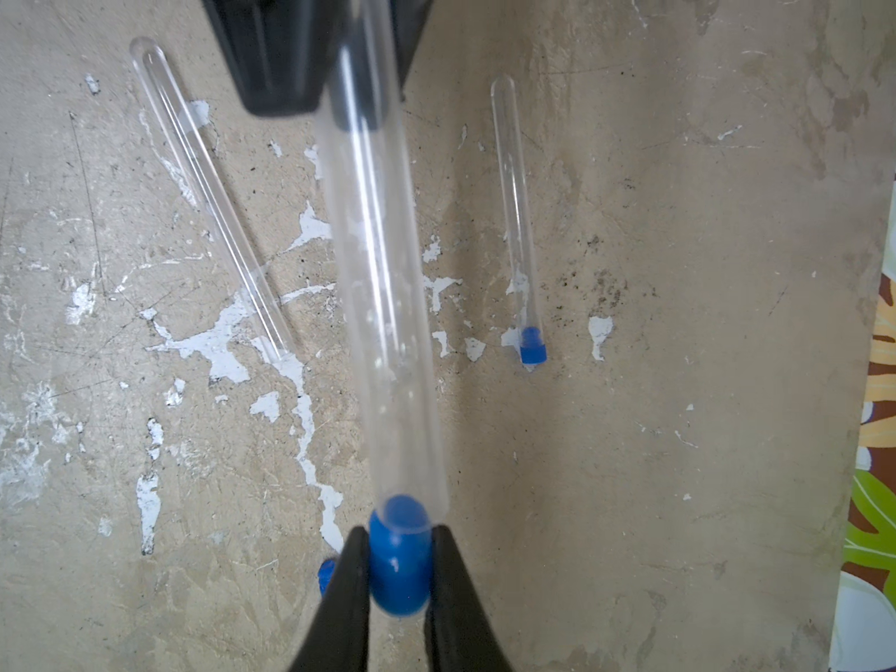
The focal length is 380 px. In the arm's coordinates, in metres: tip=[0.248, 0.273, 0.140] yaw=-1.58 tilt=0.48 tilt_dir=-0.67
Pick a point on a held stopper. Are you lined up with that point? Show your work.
Held stopper: at (398, 575)
Where the gripper would land: (397, 549)
Error right in the image: about -0.005 m
Error up in the image: about 0.005 m (measured in the arm's xy plane; from this camera angle, the point appears below the landing spot)
Image right, in the arm's axes = (cos(yaw), sin(yaw)) = (cos(-1.58), sin(-1.58)) = (-0.009, -1.000)
Image up, in the arm's axes = (-sin(yaw), cos(yaw)) = (1.000, -0.009)
Move = error right * image right + error up * image up = -0.005 * (-0.009, -1.000) + 0.005 * (1.000, -0.009) = (0.005, 0.005) m
Goal = tip + move = (0.248, 0.273) + (0.005, 0.005) = (0.253, 0.278) m
Distance to move = sqrt(0.005^2 + 0.005^2) = 0.007 m
Lined up (within 0.02 m)? 0.007 < 0.02, so yes
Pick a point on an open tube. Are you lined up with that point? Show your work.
Open tube: at (209, 192)
Where the gripper would land: (397, 549)
Error right in the image: about -0.059 m
Error up in the image: about 0.108 m
Image right, in the arm's axes = (cos(yaw), sin(yaw)) = (cos(-1.58), sin(-1.58)) = (-0.009, -1.000)
Image up, in the arm's axes = (-sin(yaw), cos(yaw)) = (1.000, -0.009)
Move = error right * image right + error up * image up = -0.059 * (-0.009, -1.000) + 0.108 * (1.000, -0.009) = (0.109, 0.058) m
Goal = tip + move = (0.248, 0.273) + (0.109, 0.058) = (0.357, 0.331) m
Distance to move = sqrt(0.109^2 + 0.058^2) = 0.123 m
Lined up (within 0.02 m)? 0.123 >= 0.02, so no
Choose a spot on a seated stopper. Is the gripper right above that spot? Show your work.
Seated stopper: at (533, 346)
Where the gripper would land: (397, 549)
Error right in the image: about 0.126 m
Error up in the image: about 0.032 m
Image right, in the arm's axes = (cos(yaw), sin(yaw)) = (cos(-1.58), sin(-1.58)) = (-0.009, -1.000)
Image up, in the arm's axes = (-sin(yaw), cos(yaw)) = (1.000, -0.009)
Move = error right * image right + error up * image up = 0.126 * (-0.009, -1.000) + 0.032 * (1.000, -0.009) = (0.031, -0.126) m
Goal = tip + move = (0.248, 0.273) + (0.031, -0.126) = (0.279, 0.147) m
Distance to move = sqrt(0.031^2 + (-0.126)^2) = 0.130 m
Lined up (within 0.02 m)? 0.130 >= 0.02, so no
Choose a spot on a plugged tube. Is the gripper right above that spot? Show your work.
Plugged tube: at (514, 203)
Where the gripper would land: (397, 549)
Error right in the image: about 0.116 m
Error up in the image: about 0.115 m
Image right, in the arm's axes = (cos(yaw), sin(yaw)) = (cos(-1.58), sin(-1.58)) = (-0.009, -1.000)
Image up, in the arm's axes = (-sin(yaw), cos(yaw)) = (1.000, -0.009)
Move = error right * image right + error up * image up = 0.116 * (-0.009, -1.000) + 0.115 * (1.000, -0.009) = (0.114, -0.117) m
Goal = tip + move = (0.248, 0.273) + (0.114, -0.117) = (0.362, 0.156) m
Distance to move = sqrt(0.114^2 + (-0.117)^2) = 0.163 m
Lined up (within 0.02 m)? 0.163 >= 0.02, so no
